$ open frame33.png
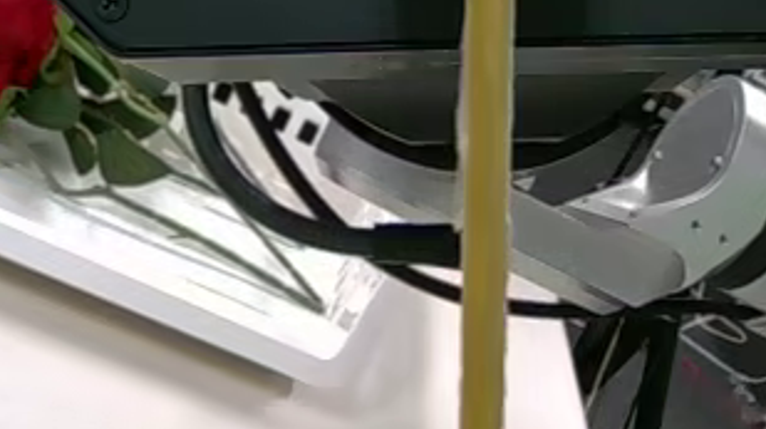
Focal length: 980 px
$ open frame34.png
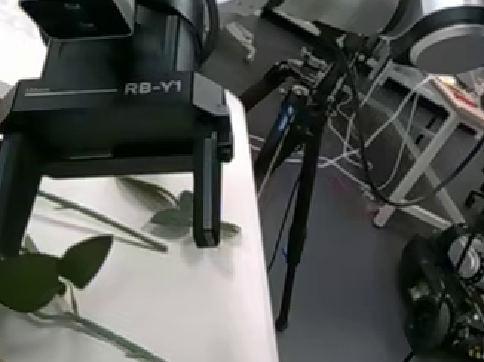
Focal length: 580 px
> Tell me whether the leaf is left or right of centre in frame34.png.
Left
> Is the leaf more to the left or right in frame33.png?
Left
